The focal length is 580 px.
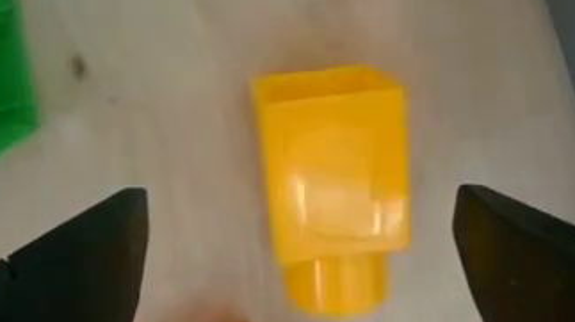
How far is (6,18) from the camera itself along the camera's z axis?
0.127 m

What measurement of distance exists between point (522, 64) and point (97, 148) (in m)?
0.113

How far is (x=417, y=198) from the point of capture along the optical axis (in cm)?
16.0

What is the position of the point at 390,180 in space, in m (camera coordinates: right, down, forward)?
(0.021, 0.004, 0.123)

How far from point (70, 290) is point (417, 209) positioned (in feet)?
0.361

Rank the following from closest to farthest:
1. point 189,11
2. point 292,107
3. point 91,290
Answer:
point 91,290 → point 292,107 → point 189,11

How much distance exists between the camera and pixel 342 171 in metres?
0.121

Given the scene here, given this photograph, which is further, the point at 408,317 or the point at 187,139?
the point at 408,317

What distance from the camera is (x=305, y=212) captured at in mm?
123

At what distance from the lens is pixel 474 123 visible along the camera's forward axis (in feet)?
0.512

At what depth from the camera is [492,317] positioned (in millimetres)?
97

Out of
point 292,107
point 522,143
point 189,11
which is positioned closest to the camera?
point 292,107

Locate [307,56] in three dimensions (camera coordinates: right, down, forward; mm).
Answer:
(5, -27, 145)

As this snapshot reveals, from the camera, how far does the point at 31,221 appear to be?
0.490 ft

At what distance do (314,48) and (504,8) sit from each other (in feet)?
0.164

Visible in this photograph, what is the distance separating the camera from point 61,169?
0.480 ft

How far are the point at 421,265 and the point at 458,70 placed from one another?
55mm

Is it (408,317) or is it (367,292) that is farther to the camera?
(408,317)

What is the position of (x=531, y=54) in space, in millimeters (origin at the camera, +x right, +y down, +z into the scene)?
(63, -28, 152)

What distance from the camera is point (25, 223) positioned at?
149mm

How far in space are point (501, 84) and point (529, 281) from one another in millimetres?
80

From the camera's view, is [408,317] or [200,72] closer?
[200,72]

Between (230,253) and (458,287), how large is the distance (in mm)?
65
